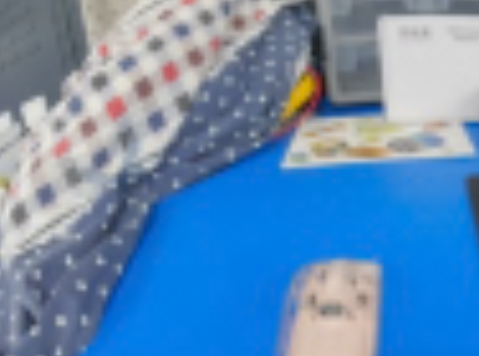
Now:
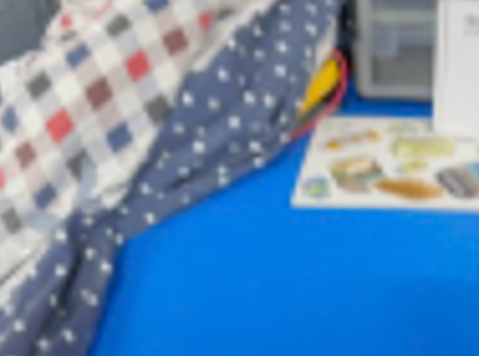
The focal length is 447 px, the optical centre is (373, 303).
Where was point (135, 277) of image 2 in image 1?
[164, 221]
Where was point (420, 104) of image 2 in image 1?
[377, 104]
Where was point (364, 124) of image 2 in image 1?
[335, 121]
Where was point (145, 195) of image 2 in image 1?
[173, 165]
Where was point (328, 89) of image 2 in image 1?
[306, 97]
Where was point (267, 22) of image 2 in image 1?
[258, 46]
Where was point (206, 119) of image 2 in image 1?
[217, 112]
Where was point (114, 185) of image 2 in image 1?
[152, 154]
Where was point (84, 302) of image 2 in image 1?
[128, 227]
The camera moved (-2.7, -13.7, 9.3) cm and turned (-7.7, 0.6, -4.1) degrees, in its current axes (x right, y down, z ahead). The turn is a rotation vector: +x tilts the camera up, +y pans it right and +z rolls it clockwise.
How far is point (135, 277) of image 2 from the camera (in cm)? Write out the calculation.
In image 1: (164, 221)
Lens distortion: too large to triangulate
Depth ≈ 30.7 cm
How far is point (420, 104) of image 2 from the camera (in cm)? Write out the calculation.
In image 1: (377, 104)
Lens distortion: too large to triangulate
Depth ≈ 45.9 cm
